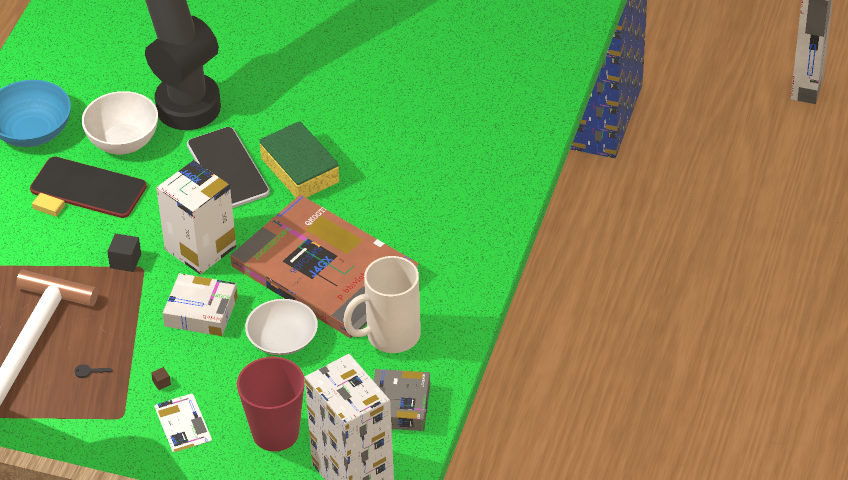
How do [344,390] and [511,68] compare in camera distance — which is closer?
[344,390]

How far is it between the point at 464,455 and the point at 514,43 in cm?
94.7

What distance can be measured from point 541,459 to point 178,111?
1.124m

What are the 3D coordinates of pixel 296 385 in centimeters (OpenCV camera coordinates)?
(-16.5, 18.8, 340.0)

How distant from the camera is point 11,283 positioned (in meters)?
3.631

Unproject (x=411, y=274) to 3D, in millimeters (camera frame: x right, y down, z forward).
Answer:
(-17, 46, 3500)

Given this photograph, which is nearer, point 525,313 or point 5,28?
point 525,313

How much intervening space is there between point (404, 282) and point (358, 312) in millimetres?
79

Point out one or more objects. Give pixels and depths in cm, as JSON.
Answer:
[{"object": "cup", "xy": [272, 401], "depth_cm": 344.1}, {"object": "key", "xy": [87, 370], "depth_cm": 351.6}]

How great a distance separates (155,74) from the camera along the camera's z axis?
378.3 centimetres

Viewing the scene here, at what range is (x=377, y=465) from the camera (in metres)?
3.319

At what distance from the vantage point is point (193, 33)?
147.47 inches

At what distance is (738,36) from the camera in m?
5.329

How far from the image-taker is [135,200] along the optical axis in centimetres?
372.4

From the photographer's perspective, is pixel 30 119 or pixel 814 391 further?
pixel 814 391

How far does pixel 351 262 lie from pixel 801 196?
1.630 m

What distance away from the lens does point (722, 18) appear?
5.366m

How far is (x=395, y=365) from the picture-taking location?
3.515 m
